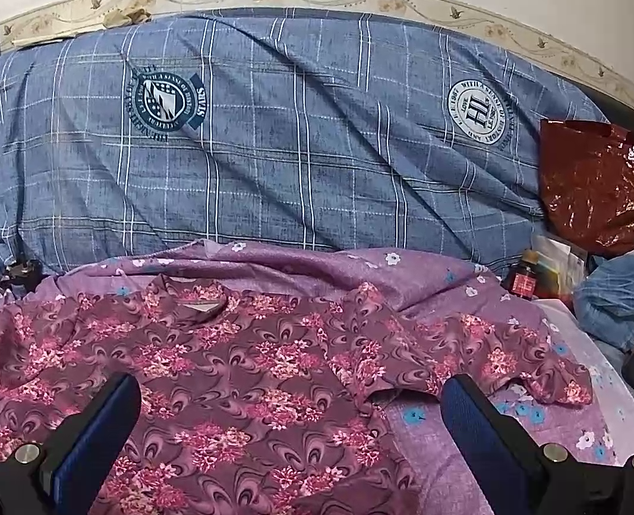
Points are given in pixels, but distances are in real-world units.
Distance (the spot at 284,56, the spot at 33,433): 64.1 cm
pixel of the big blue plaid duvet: 282,148
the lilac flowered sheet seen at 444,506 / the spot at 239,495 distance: 17.4 cm
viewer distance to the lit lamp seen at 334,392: no lit lamp in this image
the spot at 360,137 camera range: 59.0 cm
